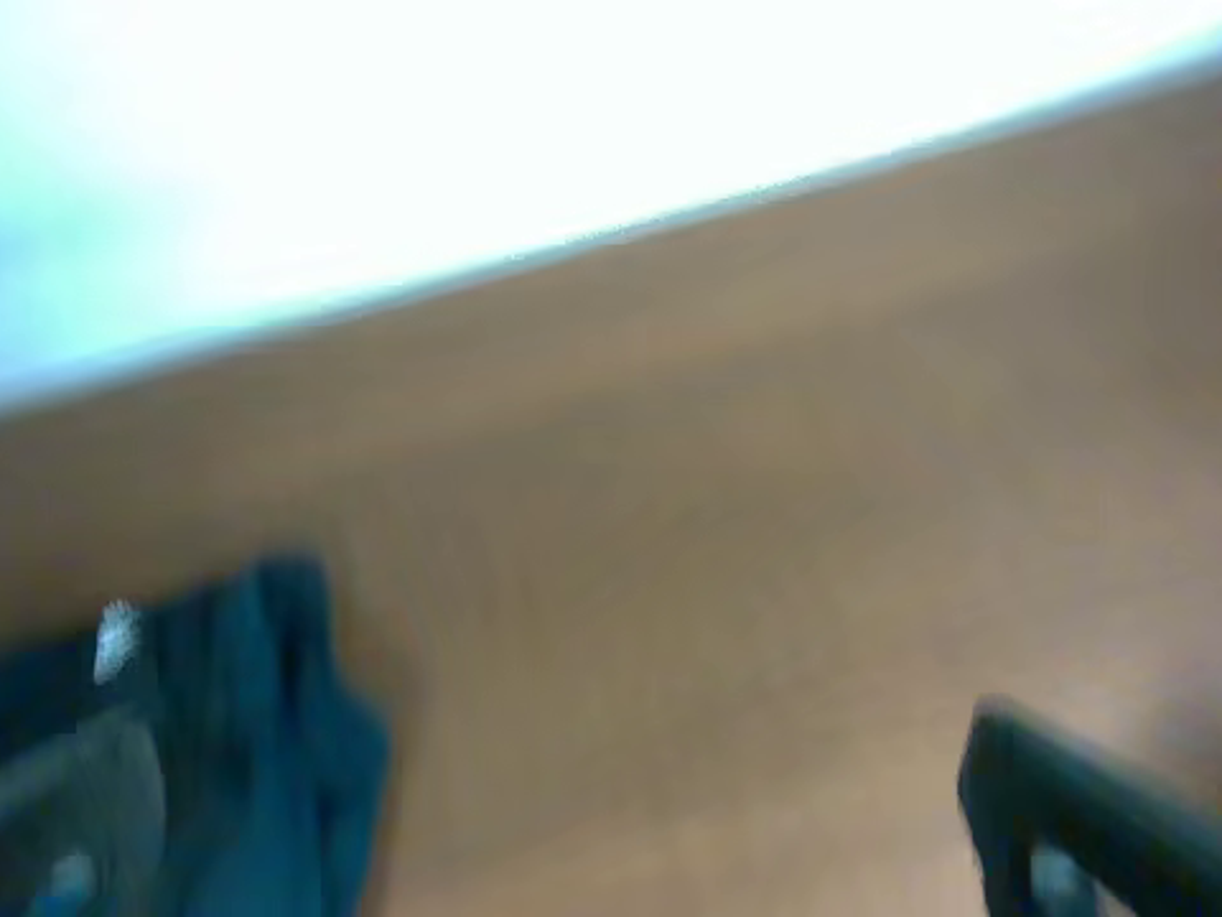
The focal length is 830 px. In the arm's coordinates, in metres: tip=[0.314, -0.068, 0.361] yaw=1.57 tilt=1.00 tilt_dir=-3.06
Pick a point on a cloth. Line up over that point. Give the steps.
Cloth: at (273, 747)
Where the gripper would land: (652, 910)
Offset right in the picture ≈ -0.188 m
Offset up in the picture ≈ 0.070 m
Picture right, in the arm's axes = (cos(yaw), sin(yaw)) = (cos(1.57), sin(1.57)) = (0.001, 1.000)
Picture up, in the arm's axes = (-sin(yaw), cos(yaw)) = (-1.000, 0.001)
Move = offset right * picture right + offset up * picture up = -0.188 * (0.001, 1.000) + 0.070 * (-1.000, 0.001) = (-0.070, -0.188) m
Goal = tip + move = (0.314, -0.068) + (-0.070, -0.188) = (0.244, -0.256) m
Distance to move = sqrt((-0.070)^2 + (-0.188)^2) = 0.201 m
Lined up before the move (within 0.02 m)? 0.201 >= 0.02, so no
